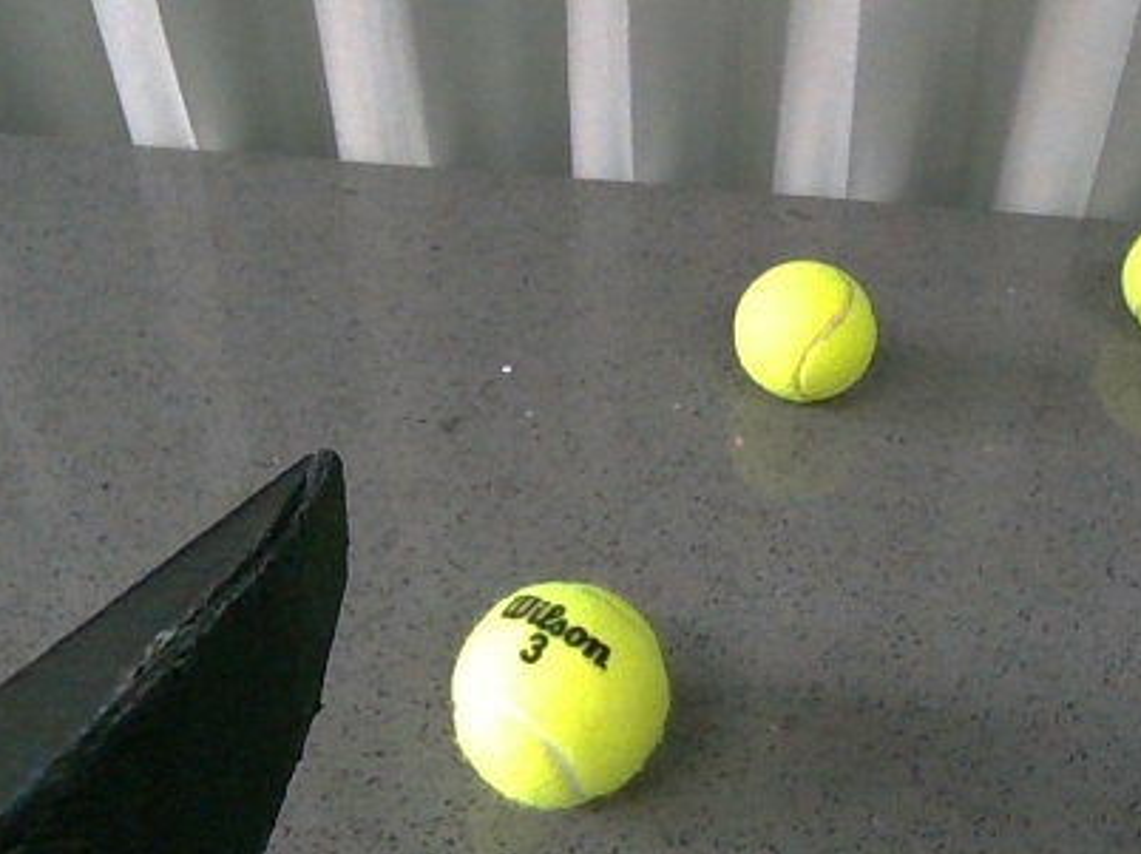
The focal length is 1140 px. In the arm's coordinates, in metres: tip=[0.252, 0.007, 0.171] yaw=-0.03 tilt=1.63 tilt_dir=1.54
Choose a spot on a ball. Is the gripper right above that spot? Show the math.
Ball: at (560, 693)
Where the gripper would land: below the image
Offset right in the image ~ -0.042 m
Offset up in the image ~ 0.158 m
Image right, in the arm's axes = (cos(yaw), sin(yaw)) = (cos(-0.03), sin(-0.03)) = (1.000, -0.030)
Image up, in the arm's axes = (-sin(yaw), cos(yaw)) = (0.030, 1.000)
Move = offset right * image right + offset up * image up = -0.042 * (1.000, -0.030) + 0.158 * (0.030, 1.000) = (-0.037, 0.159) m
New position = tip + move = (0.252, 0.007) + (-0.037, 0.159) = (0.215, 0.166) m
Length of the move = sqrt((-0.037)**2 + 0.159**2) = 0.163 m
Lined up (within 0.02 m)? 0.163 >= 0.02, so no
